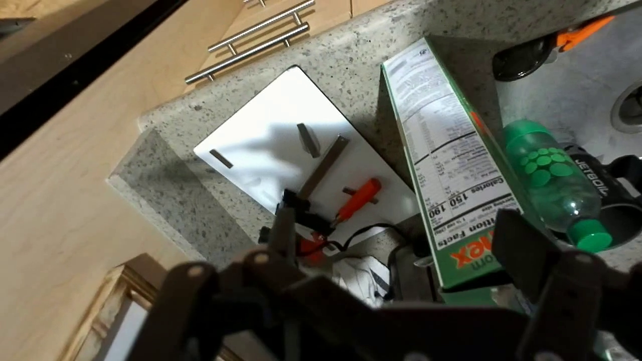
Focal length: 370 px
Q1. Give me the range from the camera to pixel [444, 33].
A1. 40.0 cm.

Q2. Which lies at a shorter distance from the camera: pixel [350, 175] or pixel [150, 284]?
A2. Pixel [150, 284].

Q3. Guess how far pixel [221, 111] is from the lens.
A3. 47.7 cm.

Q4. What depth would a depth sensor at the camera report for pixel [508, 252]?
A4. 14.7 cm.

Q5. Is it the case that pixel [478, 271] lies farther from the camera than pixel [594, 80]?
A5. No.

